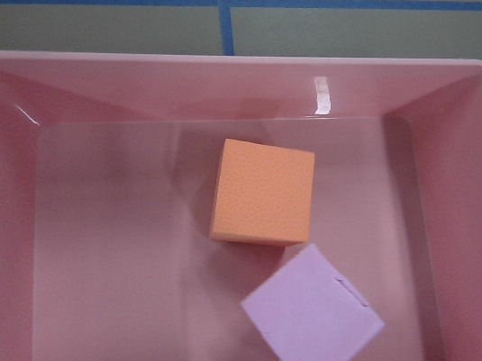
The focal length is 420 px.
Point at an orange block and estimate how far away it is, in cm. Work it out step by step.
Location: (265, 181)
Edges: (258, 242), (272, 146)
Span in the image = sqrt((272 - 258)^2 + (242 - 146)^2) = 97 px
True span ≈ 6.4 cm
Distance = focal length * true span / span in the image = 420 * 6.4 / 97 = 27.7 cm
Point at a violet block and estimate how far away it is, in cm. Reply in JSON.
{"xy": [307, 311], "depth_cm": 25.0}
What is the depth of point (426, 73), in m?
0.293
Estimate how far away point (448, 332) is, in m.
0.335
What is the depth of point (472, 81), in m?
0.305
